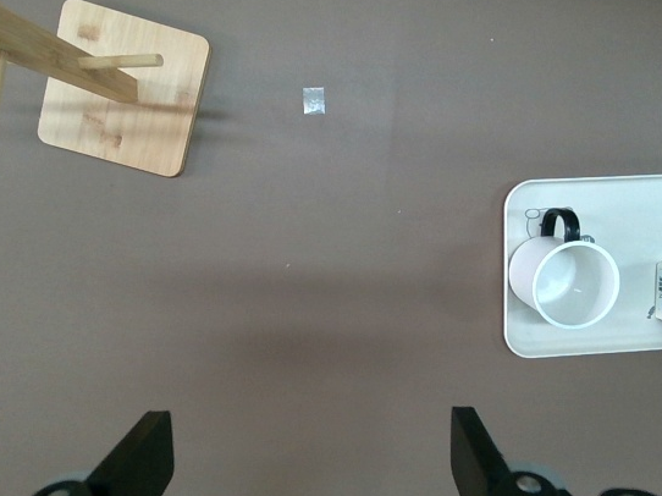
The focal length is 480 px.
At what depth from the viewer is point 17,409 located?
22.83 inches

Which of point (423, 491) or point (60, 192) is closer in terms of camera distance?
point (60, 192)

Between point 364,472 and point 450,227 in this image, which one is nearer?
point 450,227

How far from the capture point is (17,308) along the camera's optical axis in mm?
563

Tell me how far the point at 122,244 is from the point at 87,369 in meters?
0.159

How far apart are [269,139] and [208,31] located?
0.136 meters

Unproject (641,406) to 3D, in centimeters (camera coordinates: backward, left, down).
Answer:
(-59.7, -40.1, 20.4)

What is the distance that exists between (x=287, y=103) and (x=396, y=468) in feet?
1.537

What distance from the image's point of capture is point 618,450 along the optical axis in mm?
604

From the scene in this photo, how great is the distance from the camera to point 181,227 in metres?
0.554

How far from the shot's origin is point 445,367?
1.915 ft

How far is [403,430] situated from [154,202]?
1.346 feet

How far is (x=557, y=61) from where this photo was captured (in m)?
0.536

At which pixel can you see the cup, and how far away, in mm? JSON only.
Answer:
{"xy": [575, 281], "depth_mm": 569}

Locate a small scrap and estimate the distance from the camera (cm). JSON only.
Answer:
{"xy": [313, 102], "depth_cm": 53.6}

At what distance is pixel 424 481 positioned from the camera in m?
0.604

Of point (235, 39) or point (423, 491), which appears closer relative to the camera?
point (235, 39)

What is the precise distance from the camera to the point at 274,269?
56.2cm

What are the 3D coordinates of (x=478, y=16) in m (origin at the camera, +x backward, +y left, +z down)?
(-0.527, -0.168, -0.264)
